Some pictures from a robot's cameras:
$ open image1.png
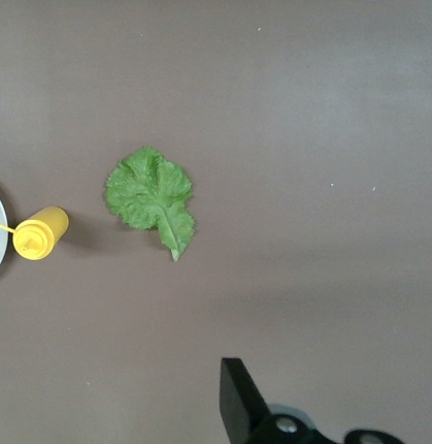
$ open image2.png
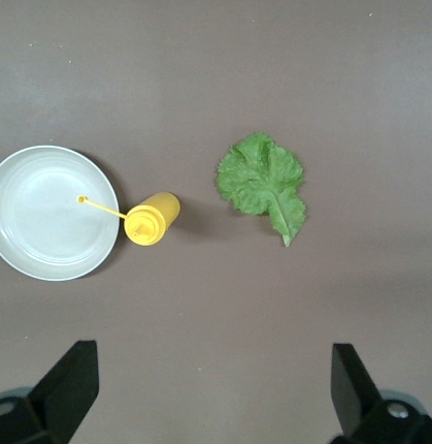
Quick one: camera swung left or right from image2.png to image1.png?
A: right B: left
A
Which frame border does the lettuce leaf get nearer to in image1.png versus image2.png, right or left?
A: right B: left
B
